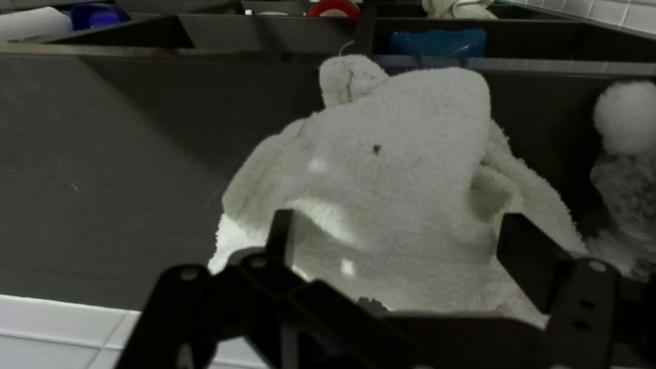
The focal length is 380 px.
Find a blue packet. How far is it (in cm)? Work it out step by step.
Position in the image: (461, 44)
Edge pixels: (389, 43), (485, 43)
Size in pixels = 485 - 389 = 96 px
True size ≈ 11.3 cm
Distance from the camera = focal length * true size / size in pixels = 380 * 11.3 / 96 = 44.7 cm
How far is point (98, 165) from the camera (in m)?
0.250
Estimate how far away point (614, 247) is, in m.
0.197
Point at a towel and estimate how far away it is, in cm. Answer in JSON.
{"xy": [397, 175], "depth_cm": 15.2}
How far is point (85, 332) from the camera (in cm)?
29.5
